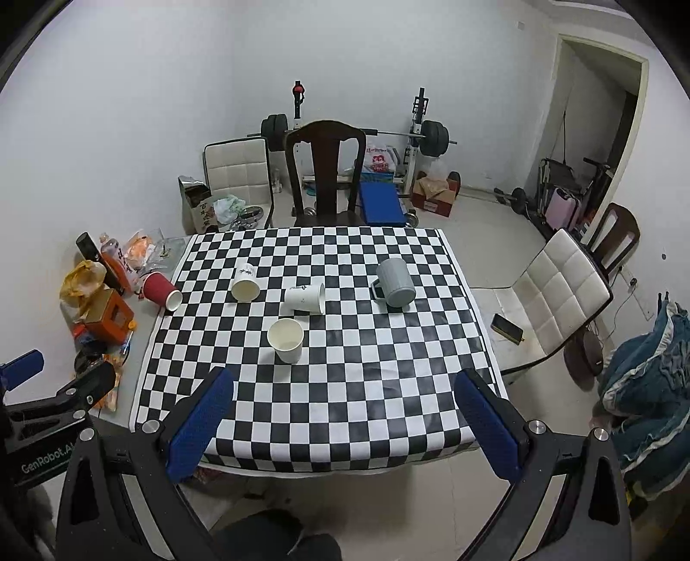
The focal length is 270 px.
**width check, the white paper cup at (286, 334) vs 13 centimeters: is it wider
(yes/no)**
no

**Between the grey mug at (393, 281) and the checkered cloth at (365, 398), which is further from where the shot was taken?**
grey mug

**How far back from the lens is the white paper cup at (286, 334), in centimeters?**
51.1

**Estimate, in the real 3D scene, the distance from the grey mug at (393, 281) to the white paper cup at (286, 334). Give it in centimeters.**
28.0

